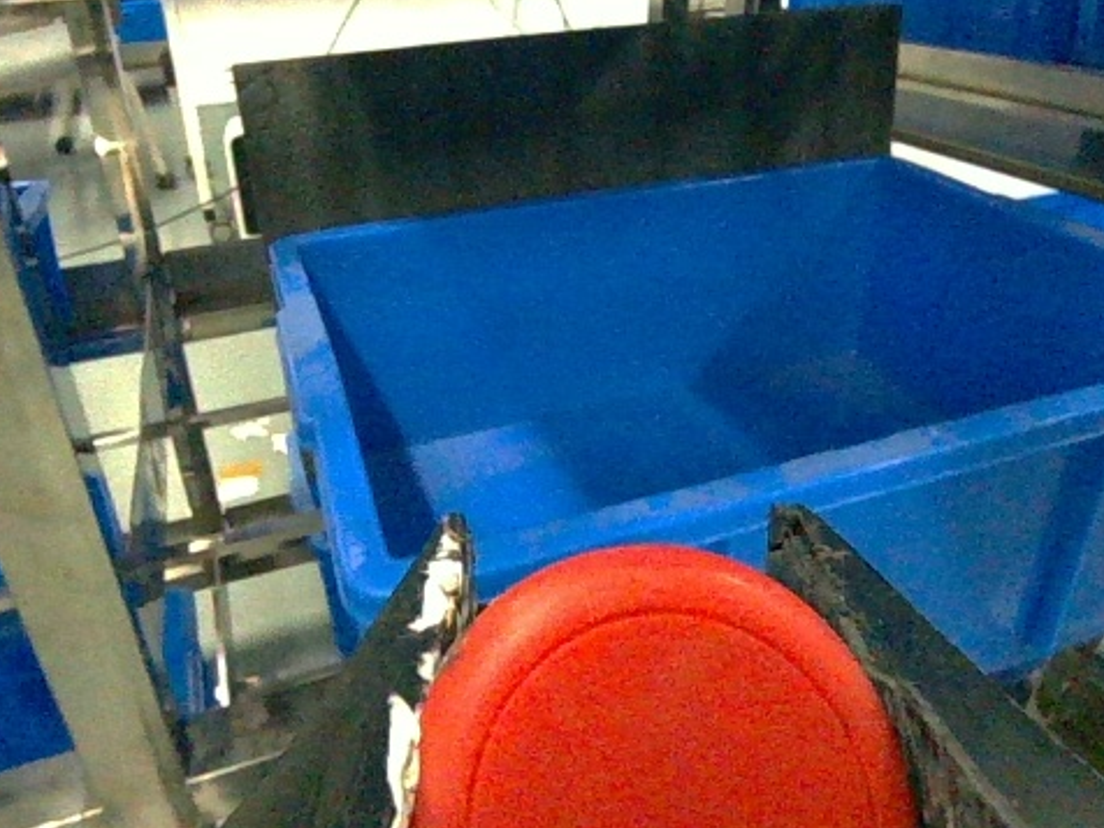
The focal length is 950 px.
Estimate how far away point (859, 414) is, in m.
0.681
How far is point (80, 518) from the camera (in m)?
0.335
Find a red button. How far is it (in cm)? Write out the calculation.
Position in the image: (662, 729)
Edge pixels: (423, 706), (880, 706)
Apparent span = 880 - 423 = 457 px
True span ≈ 3.4 cm
Depth = focal length * true span / apparent span = 950 * 3.4 / 457 = 7.1 cm
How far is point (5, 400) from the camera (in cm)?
30.2
